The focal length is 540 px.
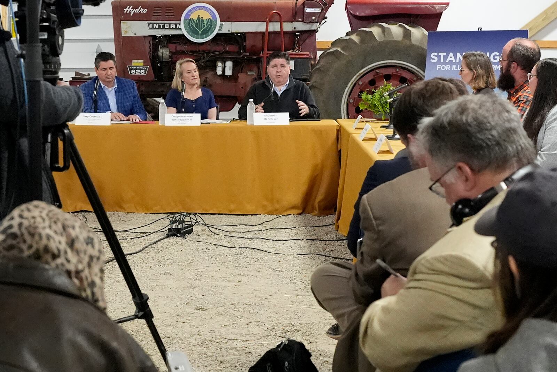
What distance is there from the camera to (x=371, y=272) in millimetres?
1395

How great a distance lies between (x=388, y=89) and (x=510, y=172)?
242 centimetres

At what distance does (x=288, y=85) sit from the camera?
13.9ft

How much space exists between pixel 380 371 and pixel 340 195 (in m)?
2.48

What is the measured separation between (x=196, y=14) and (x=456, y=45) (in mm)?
2321

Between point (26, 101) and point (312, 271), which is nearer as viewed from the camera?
point (26, 101)

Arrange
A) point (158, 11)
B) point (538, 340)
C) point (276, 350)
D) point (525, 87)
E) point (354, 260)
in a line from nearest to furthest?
point (538, 340), point (276, 350), point (354, 260), point (525, 87), point (158, 11)

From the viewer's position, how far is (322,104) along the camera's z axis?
4.63m

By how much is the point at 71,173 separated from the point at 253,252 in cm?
156

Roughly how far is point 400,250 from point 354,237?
2.14 feet

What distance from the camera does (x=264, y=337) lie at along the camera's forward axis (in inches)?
87.9

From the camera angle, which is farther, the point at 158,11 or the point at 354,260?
the point at 158,11

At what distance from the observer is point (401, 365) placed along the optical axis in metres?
1.02

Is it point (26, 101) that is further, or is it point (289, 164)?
point (289, 164)

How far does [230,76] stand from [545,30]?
4451 millimetres

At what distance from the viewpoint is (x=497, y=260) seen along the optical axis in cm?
72

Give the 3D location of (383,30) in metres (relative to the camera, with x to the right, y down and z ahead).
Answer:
(0.86, -1.27, 4.46)

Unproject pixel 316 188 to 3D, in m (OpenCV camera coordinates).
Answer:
(0.27, 0.02, 3.87)

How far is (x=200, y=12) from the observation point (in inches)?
197

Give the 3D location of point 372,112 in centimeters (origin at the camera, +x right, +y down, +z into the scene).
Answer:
(80, -62, 462)

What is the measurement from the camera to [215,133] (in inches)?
146

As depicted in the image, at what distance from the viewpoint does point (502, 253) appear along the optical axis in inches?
27.4

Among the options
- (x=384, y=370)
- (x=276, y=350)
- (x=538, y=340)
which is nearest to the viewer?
(x=538, y=340)
